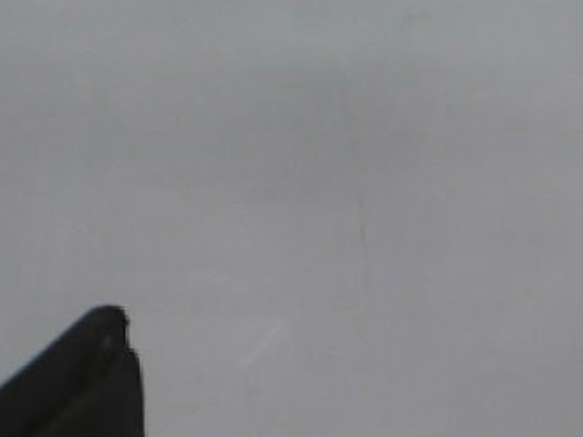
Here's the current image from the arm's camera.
Q1. Compute the distance along the gripper's forward axis from the finger tips to the whiteboard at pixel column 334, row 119. Give it in m.
A1. 0.230 meters.

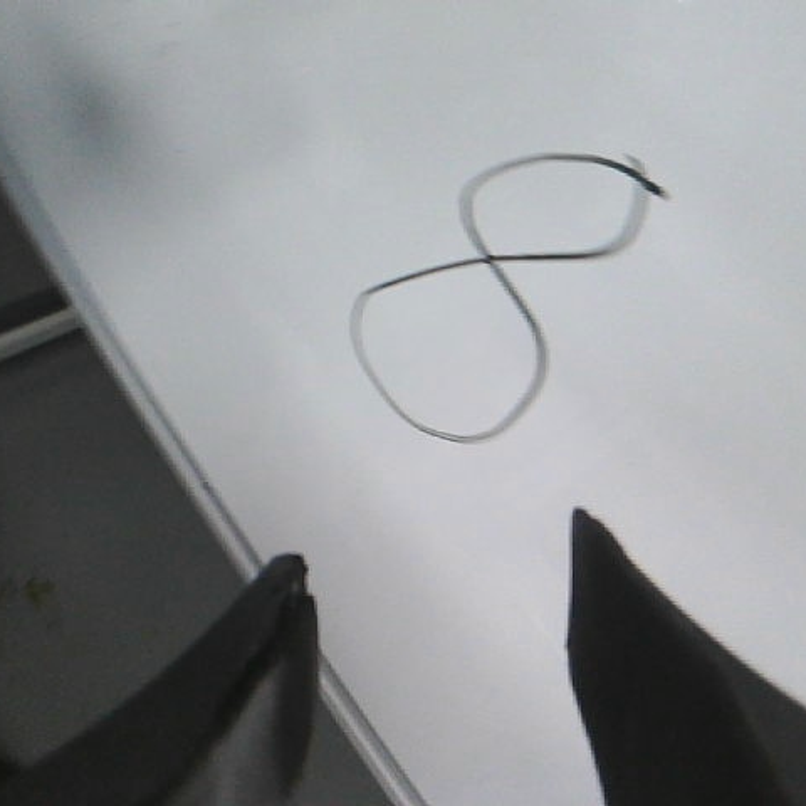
Q2. Compute the distance along the gripper's forward axis from the finger tips to the whiteboard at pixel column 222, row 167. Give it in m.
A2. 0.391 meters.

